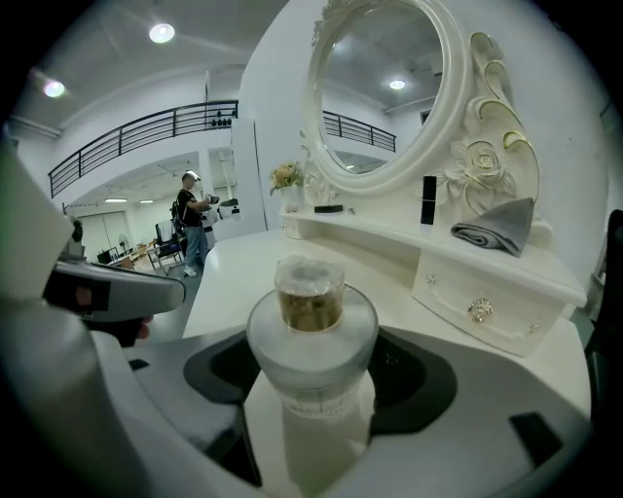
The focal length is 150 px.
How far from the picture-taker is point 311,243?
1.491 ft

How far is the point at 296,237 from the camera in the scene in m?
0.52

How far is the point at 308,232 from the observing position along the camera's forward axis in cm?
51.5

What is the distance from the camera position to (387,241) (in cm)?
29.7

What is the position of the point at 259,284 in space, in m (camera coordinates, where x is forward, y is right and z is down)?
(0.258, -0.099, 0.059)

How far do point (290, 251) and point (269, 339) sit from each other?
349 millimetres

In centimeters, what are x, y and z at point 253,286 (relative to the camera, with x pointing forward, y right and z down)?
(25.3, -10.9, 6.2)

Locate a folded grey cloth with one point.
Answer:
[491,228]

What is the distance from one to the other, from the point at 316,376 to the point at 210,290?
28.2cm

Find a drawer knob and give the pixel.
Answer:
(477, 308)

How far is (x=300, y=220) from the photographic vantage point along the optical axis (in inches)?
19.54

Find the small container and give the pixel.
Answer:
(311, 332)

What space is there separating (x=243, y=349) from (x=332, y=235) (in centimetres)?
44.8

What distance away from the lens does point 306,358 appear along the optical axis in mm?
56

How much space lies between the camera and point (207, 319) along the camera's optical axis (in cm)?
17.0

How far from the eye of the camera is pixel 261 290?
239mm
